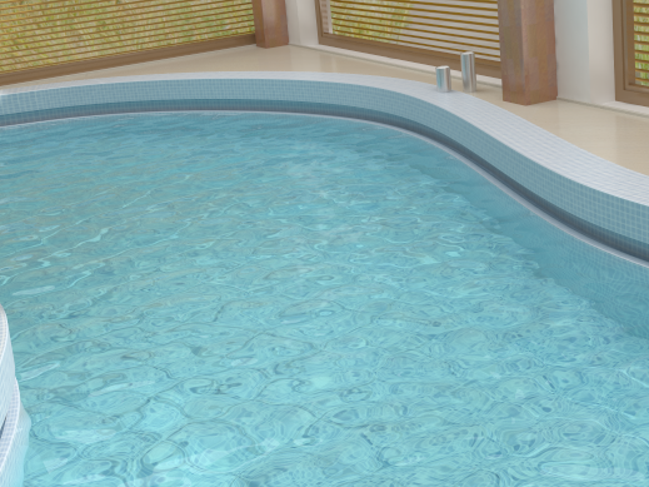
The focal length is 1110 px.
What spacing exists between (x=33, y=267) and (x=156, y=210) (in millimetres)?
1179

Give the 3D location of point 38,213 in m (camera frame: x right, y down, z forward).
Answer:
(-2.04, -0.21, 7.80)

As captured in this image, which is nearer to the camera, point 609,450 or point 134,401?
point 609,450

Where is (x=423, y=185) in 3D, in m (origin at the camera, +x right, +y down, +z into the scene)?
(0.67, -0.39, 7.58)

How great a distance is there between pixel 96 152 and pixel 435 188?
3.44 metres

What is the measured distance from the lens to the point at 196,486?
4.08 m

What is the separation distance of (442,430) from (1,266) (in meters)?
3.45

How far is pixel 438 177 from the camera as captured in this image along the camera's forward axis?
7.76m

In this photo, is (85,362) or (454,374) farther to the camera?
(85,362)

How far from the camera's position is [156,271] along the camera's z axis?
21.0ft

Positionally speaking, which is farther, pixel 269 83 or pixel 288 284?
pixel 269 83

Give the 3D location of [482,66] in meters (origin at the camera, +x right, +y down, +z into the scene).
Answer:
(1.39, -1.56, 9.82)

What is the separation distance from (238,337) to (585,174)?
223 cm

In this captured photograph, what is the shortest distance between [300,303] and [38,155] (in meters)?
4.71

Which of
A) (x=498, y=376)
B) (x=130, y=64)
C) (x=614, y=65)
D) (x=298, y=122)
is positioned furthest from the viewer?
(x=130, y=64)

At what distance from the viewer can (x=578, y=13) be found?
8.15 m

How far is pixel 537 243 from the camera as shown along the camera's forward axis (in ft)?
20.6

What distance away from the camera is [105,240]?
703cm

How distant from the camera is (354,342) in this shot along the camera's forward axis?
17.0 feet

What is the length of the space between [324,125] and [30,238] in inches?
129

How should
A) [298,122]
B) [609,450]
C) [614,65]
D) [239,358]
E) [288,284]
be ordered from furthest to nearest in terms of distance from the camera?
[298,122], [614,65], [288,284], [239,358], [609,450]

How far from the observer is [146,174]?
860 cm

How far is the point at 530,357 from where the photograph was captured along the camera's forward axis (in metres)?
4.89
